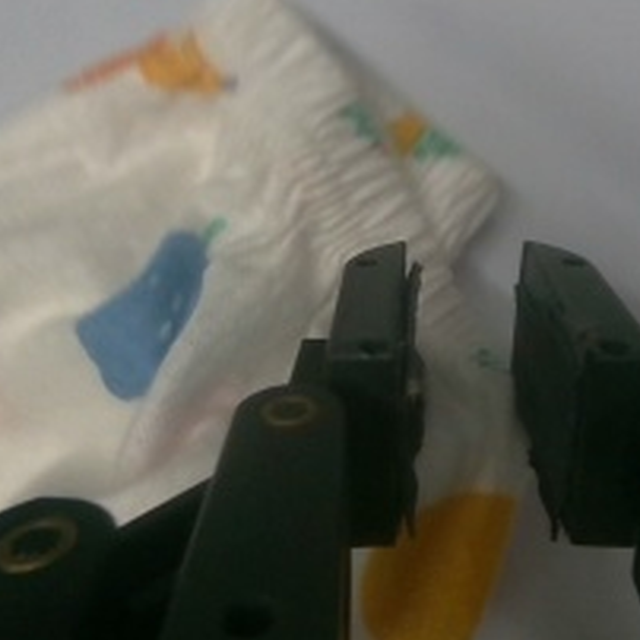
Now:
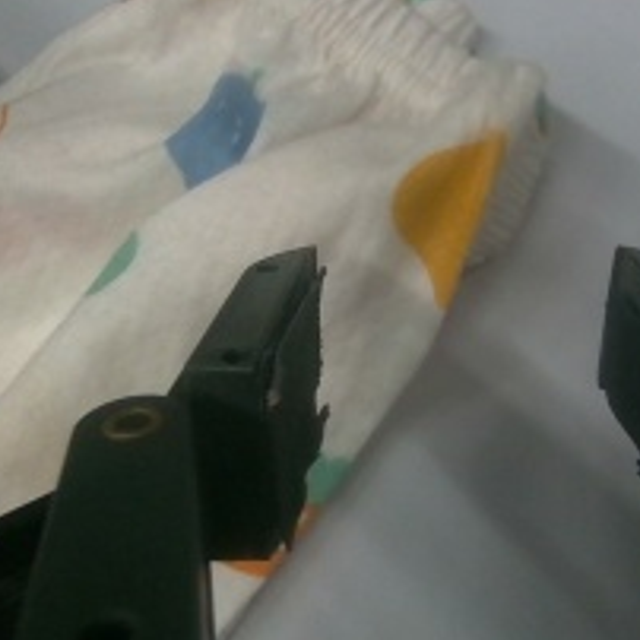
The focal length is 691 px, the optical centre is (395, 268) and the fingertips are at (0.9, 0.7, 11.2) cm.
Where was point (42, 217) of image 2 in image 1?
out of view
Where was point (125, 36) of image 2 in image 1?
[66, 139]
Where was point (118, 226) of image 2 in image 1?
[39, 412]
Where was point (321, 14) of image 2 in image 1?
[308, 163]
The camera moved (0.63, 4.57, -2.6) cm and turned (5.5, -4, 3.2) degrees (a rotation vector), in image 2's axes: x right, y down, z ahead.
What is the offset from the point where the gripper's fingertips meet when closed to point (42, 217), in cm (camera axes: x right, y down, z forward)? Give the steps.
Same point in image 1: out of view, so can't triangulate
Estimated depth ≈ 13.7 cm
Right of the camera = (x - centre x) * depth / focal length = (42 - 395) * 13.7 / 691 = -7.0 cm
Down from the camera = (y - centre y) * depth / focal length = (217 - 268) * 13.7 / 691 = -1.0 cm
Offset = (right, down, depth) - fingertips = (-7.0, -1.0, 13.7) - (0.9, 0.7, 11.2) = (-7.9, -1.7, 2.5) cm
Between the fingers? no
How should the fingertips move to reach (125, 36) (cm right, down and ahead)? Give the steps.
Same point in image 1: (66, 139)
Lens distortion: small
With the camera's turn undone = (66, 139) rotated by (-5.5, 4, -3.2) degrees = (122, 226)
Parallax in y = 226 - 36 = 190 px
Pixels from centre = 226 - 268 = -42 px
Depth = (focal length * move down - pixels from centre * move ahead) / parallax = (691 * 4.57 - (-42) * (-2.6)) / 190 = (3157.87 - 109.2) / 190 = 3048.67 / 190 = 16.0 cm
Right of the camera = (x - centre x) * depth / focal length = (125 - 395) * 16.0 / 691 = -6.3 cm
Down from the camera = (y - centre y) * depth / focal length = (36 - 268) * 16.0 / 691 = -5.4 cm
Offset = (right, down, depth) - fingertips = (-6.3, -5.4, 16.0) - (0.9, 0.7, 11.2) = (-7.2, -6.1, 4.8) cm
Between the fingers? no
